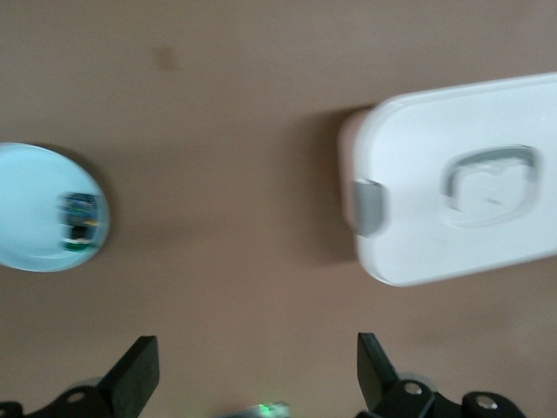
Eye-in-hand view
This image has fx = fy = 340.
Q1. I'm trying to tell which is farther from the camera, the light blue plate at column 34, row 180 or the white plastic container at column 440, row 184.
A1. The light blue plate is the farther one.

